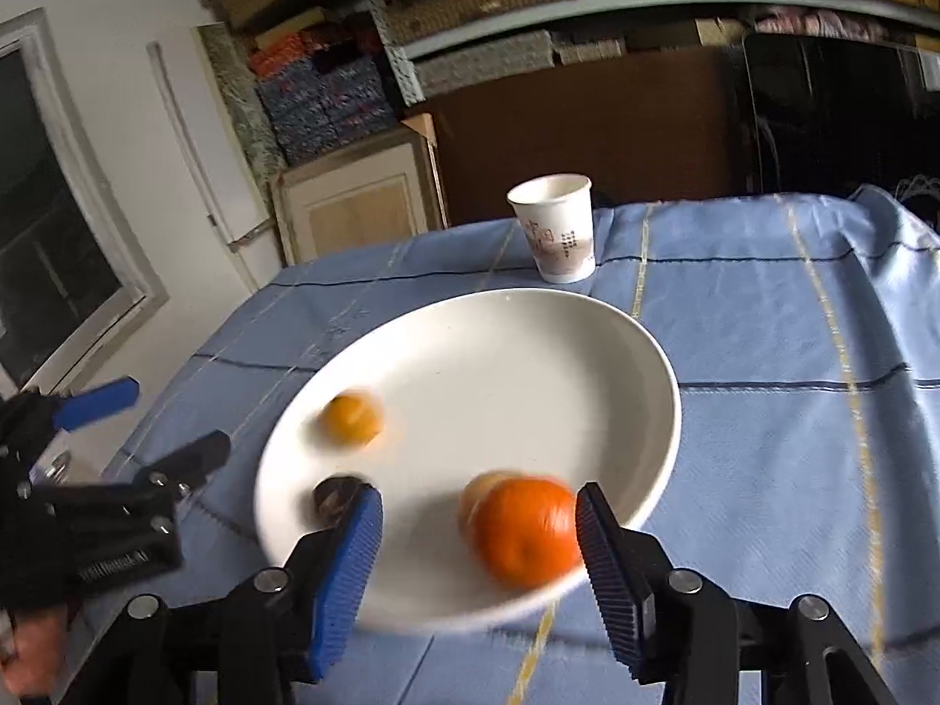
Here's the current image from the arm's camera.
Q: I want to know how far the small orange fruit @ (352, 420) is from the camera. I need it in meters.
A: 0.287 m.
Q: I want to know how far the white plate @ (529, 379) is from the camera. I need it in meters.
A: 0.308 m.
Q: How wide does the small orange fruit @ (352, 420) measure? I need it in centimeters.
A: 3.8 cm.
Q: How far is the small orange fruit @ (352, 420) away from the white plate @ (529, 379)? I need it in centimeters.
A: 12.1 cm.
